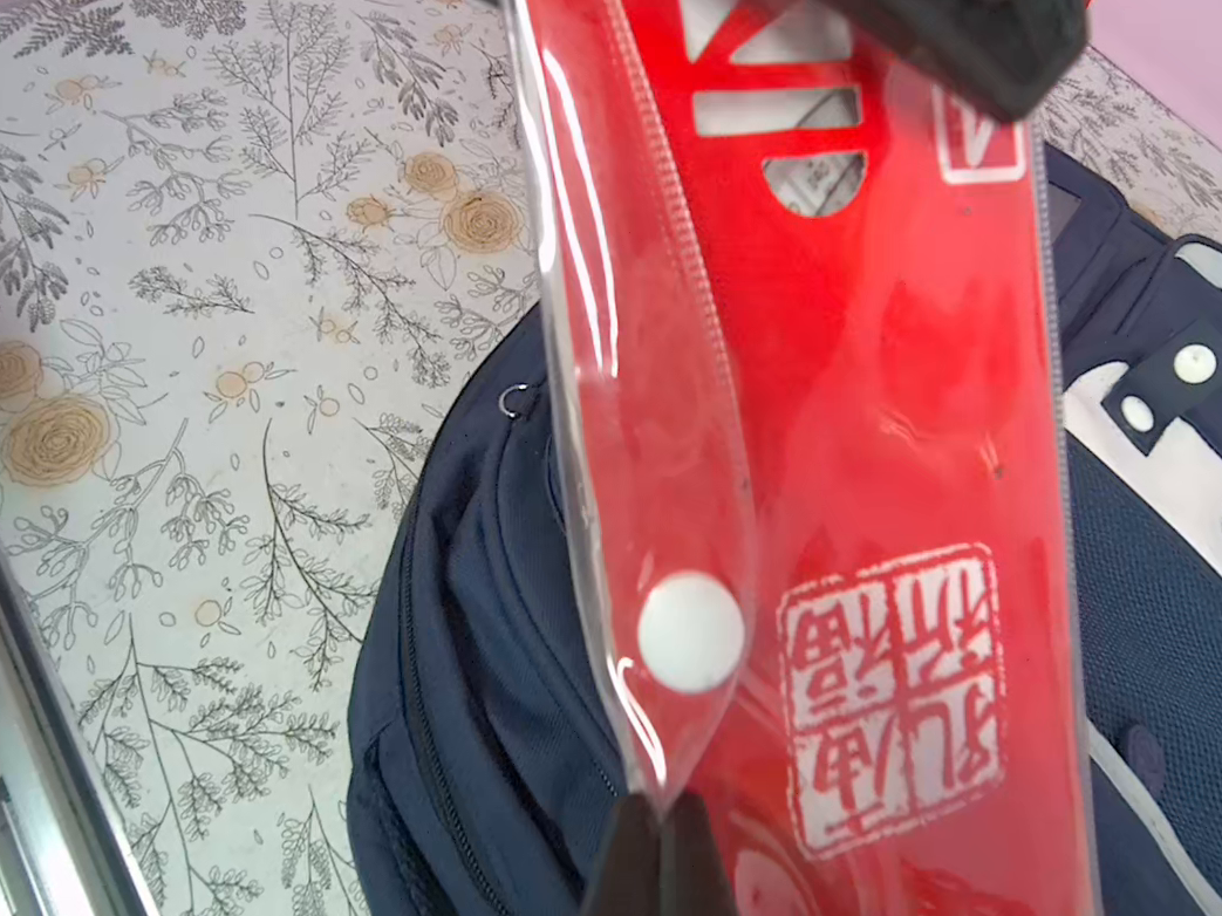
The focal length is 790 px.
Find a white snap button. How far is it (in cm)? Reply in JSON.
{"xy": [685, 629], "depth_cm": 9.3}
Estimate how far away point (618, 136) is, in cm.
9.4
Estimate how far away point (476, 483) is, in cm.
23.1
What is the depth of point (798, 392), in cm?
10.4
